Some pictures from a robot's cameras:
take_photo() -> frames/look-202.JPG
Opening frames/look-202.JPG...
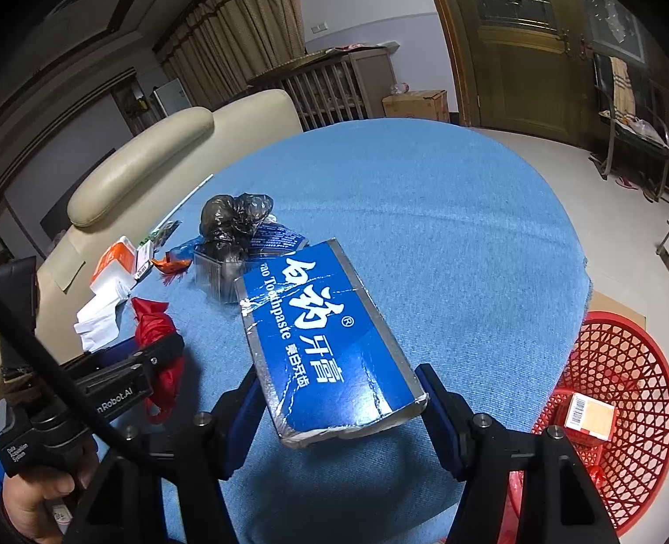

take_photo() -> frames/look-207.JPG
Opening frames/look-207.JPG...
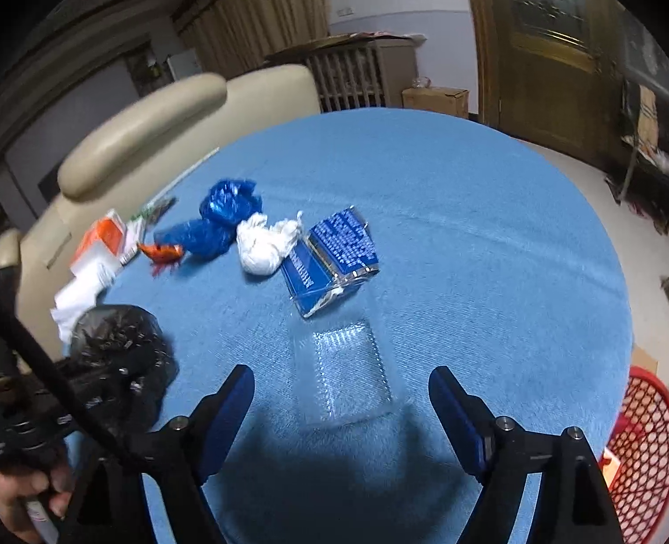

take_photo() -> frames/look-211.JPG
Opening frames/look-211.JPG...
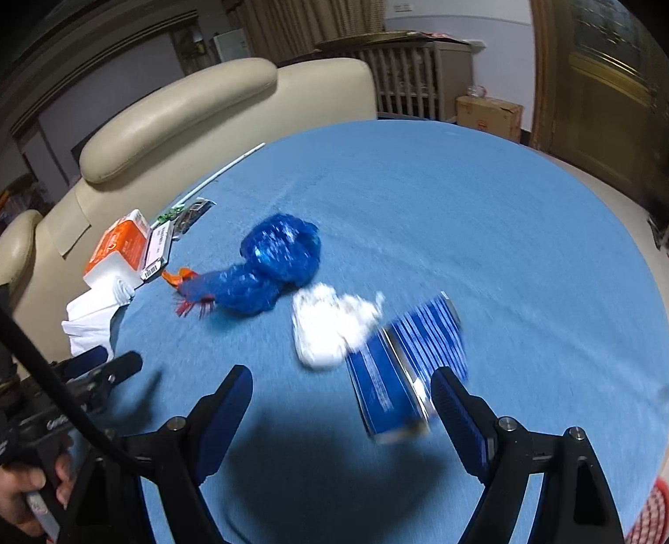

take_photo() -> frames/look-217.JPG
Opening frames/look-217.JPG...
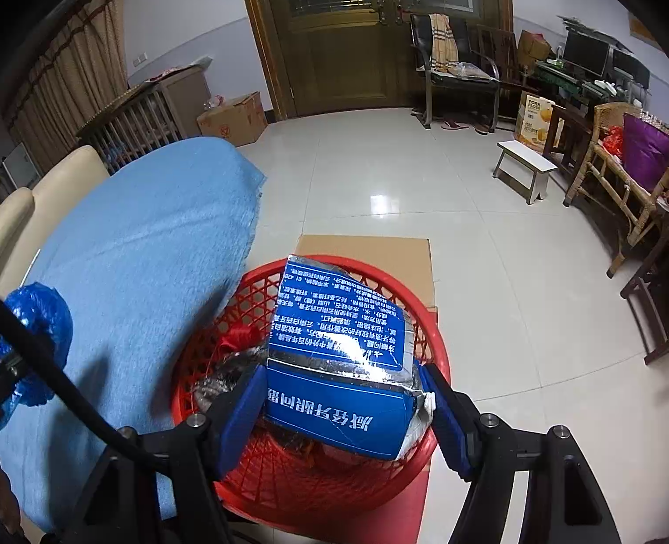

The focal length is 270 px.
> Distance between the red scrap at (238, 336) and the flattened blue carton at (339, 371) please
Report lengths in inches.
6.9 inches
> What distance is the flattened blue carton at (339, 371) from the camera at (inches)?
3.9 inches
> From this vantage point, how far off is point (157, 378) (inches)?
6.9 inches
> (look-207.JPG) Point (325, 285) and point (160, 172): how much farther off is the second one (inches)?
14.4 inches
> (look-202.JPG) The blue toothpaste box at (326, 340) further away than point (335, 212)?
No
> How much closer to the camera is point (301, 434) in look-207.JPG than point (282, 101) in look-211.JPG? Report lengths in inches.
17.9 inches
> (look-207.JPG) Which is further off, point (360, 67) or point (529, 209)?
Point (360, 67)
